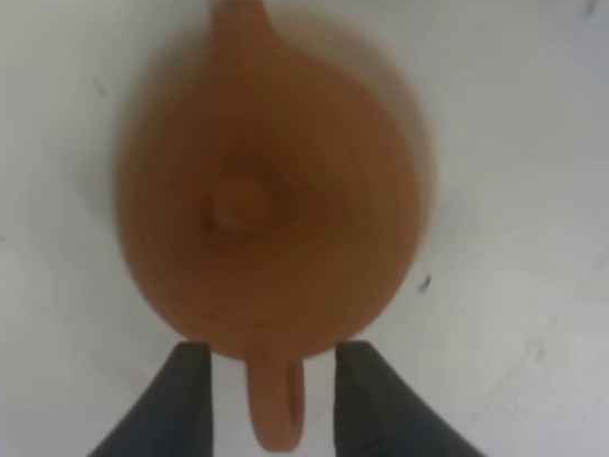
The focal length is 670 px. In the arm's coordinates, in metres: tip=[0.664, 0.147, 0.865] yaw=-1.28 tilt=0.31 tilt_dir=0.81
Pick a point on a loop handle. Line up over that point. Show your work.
Loop handle: pixel (274, 417)
Spot straight below the gripper: (321, 235)
Offset right in the image ≈ -0.018 m
Offset up in the image ≈ -0.075 m
Image right, in the arm's axes = (cos(yaw), sin(yaw)) = (cos(-1.28), sin(-1.28)) = (0.287, -0.958)
Image up, in the arm's axes = (-sin(yaw), cos(yaw)) = (0.958, 0.287)
Move = offset right × image right + offset up × image up = -0.018 × (0.287, -0.958) + (-0.075) × (0.958, 0.287) = (-0.077, -0.004) m
Target = tip + move = (0.664, 0.147) + (-0.077, -0.004) = (0.587, 0.143) m
Length of the move = √((-0.077)² + (-0.004)²) = 0.077 m
Lined up before moving (within 0.02 m)? 0.077 ≥ 0.02, so no
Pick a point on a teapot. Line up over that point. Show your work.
Teapot: pixel (265, 217)
Spot straight below the gripper: (321, 235)
Offset right in the image ≈ -0.020 m
Offset up in the image ≈ 0.007 m
Image right, in the arm's axes = (cos(yaw), sin(yaw)) = (cos(-1.28), sin(-1.28)) = (0.287, -0.958)
Image up, in the arm's axes = (-sin(yaw), cos(yaw)) = (0.958, 0.287)
Move = offset right × image right + offset up × image up = -0.020 × (0.287, -0.958) + 0.007 × (0.958, 0.287) = (0.001, 0.021) m
Target = tip + move = (0.664, 0.147) + (0.001, 0.021) = (0.665, 0.168) m
Length of the move = √(0.001² + 0.021²) = 0.021 m
Lined up before moving (within 0.02 m)? 0.021 ≥ 0.02, so no
